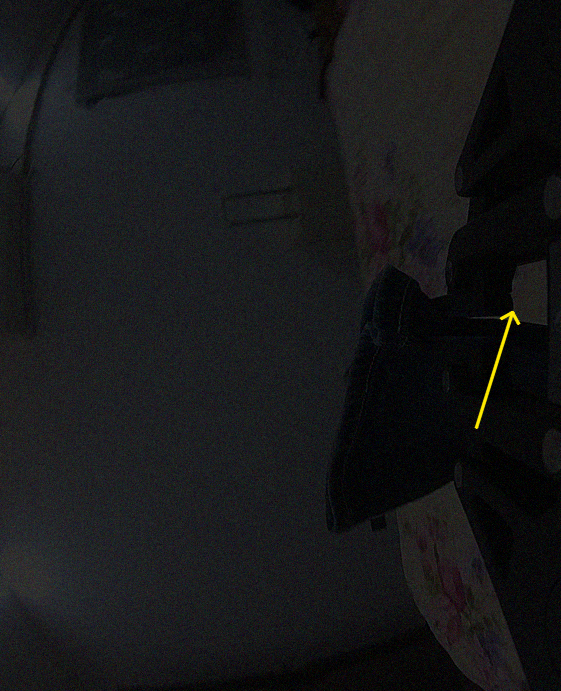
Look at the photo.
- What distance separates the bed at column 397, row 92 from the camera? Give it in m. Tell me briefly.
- Roughly 0.69 meters.
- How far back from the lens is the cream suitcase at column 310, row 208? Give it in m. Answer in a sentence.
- The depth is 1.94 meters.
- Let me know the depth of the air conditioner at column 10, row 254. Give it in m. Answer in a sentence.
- I'd estimate 1.91 meters.
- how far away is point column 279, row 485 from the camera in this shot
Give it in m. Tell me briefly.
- Looks like 2.09 meters.
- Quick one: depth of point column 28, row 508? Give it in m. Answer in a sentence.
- The depth is 1.94 meters.
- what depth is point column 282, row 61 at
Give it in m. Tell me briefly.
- 2.20 meters, roughly.
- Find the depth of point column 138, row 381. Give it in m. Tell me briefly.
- Estimated at 2.03 meters.
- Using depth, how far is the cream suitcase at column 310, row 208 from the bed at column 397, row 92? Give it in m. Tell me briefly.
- 1.26 meters or so.
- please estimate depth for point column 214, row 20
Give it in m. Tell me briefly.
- 2.17 meters, roughly.
